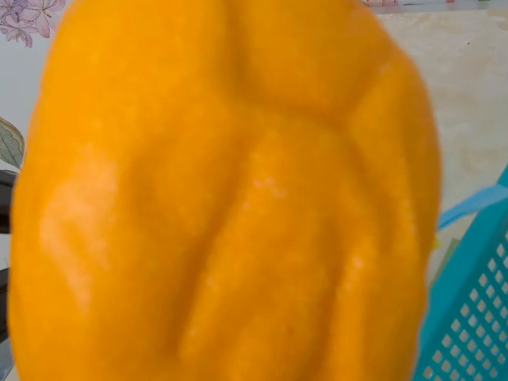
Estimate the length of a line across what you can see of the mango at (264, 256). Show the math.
Physical size ~ 6.5 cm
Edge pixels: (11, 247), (426, 262)
Size in pixels = sqrt((426 - 11)**2 + (262 - 247)**2) = 415 px
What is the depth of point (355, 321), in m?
0.065
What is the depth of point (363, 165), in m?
0.064
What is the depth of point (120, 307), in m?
0.056
